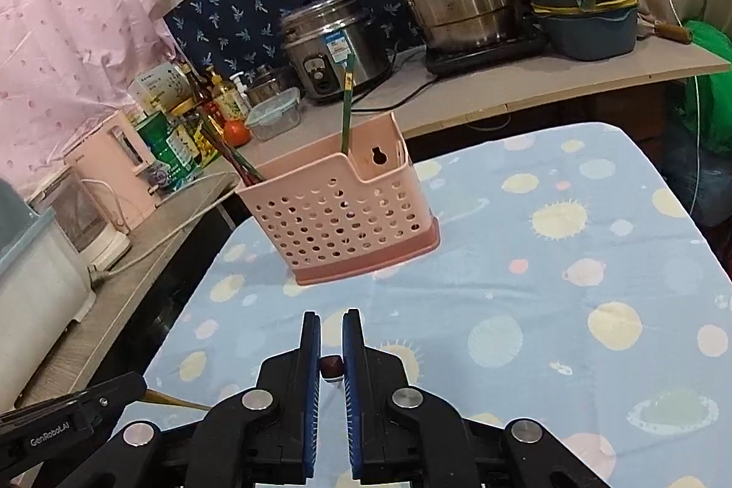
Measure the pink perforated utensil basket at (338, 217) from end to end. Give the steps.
Actual size ≈ 16.0 cm
Endpoints: (312, 143), (365, 273)
Apparent size = √((365 − 312)² + (273 − 143)²) = 140 px
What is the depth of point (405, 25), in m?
1.063
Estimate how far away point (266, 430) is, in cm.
7.3
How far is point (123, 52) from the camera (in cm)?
101.1
